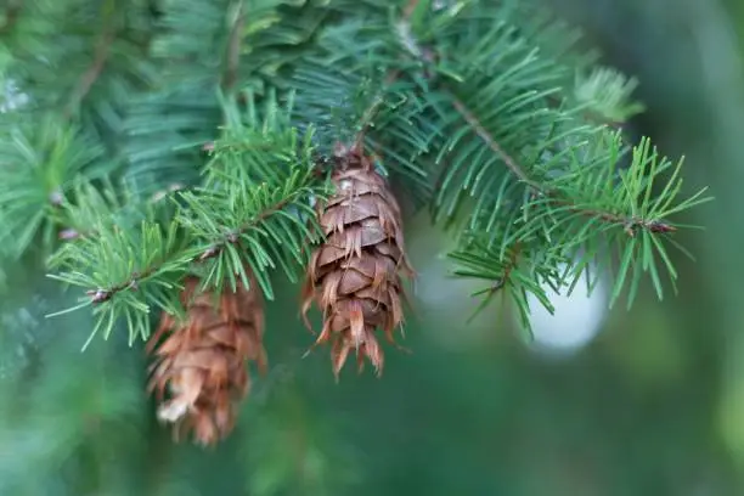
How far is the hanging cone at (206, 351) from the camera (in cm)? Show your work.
Edges: (195, 278), (196, 441)
True size ≈ 5.0 cm
Size in pixels = √((196 - 195)² + (441 - 278)²) = 163 px
Focal length ≈ 2830 px
Distance = focal length · true size / size in pixels = 2830 · 5.0 / 163 = 86.8 cm
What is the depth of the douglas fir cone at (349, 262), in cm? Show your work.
Edges: (369, 155), (335, 377)
True size ≈ 6.5 cm
Size in pixels = √((369 - 335)² + (377 - 155)²) = 225 px
Distance = focal length · true size / size in pixels = 2830 · 6.5 / 225 = 81.8 cm
